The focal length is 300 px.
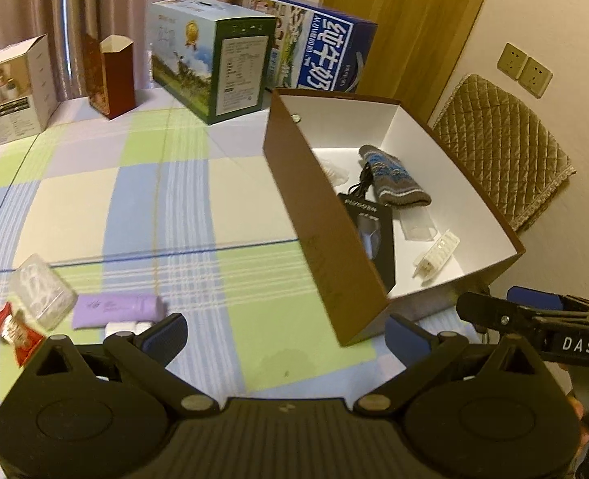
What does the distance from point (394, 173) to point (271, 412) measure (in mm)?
463

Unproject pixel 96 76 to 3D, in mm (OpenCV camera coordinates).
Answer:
(-360, -301, 407)

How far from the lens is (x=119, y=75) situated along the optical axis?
1.381 ft

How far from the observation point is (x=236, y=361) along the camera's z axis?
0.918 feet

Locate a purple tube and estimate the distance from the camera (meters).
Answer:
(113, 305), 0.262 meters

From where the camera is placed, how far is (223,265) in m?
0.346

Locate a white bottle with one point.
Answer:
(124,329)

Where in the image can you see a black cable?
[361,183]

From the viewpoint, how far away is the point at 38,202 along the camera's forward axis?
12.99 inches

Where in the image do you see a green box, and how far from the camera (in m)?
(213, 82), 0.440 m

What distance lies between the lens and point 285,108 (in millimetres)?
364

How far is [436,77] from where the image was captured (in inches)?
30.33

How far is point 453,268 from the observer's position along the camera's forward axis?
41.0 cm

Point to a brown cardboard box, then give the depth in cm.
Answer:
[322,236], 31.7 cm

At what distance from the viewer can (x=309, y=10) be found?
0.448m

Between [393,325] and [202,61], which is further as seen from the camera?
[202,61]

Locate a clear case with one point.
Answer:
(40, 291)

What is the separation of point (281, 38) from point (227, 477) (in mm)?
665

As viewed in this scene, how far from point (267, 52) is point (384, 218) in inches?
14.05

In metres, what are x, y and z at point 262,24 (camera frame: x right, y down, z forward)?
(-0.051, -0.356, 0.409)

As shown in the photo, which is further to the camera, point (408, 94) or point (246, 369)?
point (408, 94)

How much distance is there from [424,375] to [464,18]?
977 mm

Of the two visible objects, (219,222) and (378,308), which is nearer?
(378,308)
